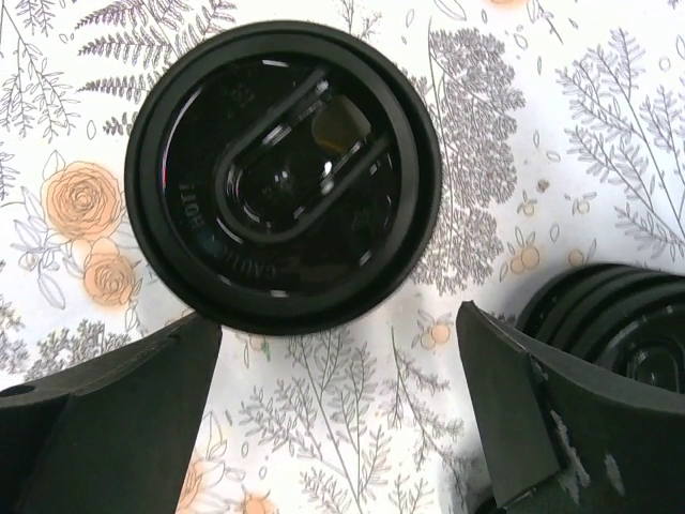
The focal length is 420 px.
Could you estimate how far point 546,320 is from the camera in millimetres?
178

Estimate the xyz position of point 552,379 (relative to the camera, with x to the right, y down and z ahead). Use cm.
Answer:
(4.3, 2.4, 8.5)

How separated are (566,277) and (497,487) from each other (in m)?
0.111

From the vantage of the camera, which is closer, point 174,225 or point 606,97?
point 174,225

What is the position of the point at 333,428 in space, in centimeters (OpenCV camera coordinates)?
(-0.5, 8.7, 21.8)

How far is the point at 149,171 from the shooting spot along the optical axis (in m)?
0.109

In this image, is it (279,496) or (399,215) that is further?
(279,496)

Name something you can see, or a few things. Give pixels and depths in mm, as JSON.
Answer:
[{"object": "lid", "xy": [284, 177], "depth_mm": 112}]

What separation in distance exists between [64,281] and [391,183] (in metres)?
0.186

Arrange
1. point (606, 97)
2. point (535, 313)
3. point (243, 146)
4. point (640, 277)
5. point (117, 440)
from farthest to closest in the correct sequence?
point (606, 97)
point (535, 313)
point (640, 277)
point (243, 146)
point (117, 440)

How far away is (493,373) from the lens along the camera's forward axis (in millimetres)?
115

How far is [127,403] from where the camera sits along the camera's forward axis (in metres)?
0.086

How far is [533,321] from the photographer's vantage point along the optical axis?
0.185 metres

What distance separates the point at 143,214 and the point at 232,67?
4.6 centimetres

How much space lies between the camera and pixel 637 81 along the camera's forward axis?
21.1cm

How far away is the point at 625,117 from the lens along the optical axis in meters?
0.212

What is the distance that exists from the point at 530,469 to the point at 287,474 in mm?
159

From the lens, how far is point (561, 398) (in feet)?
0.260
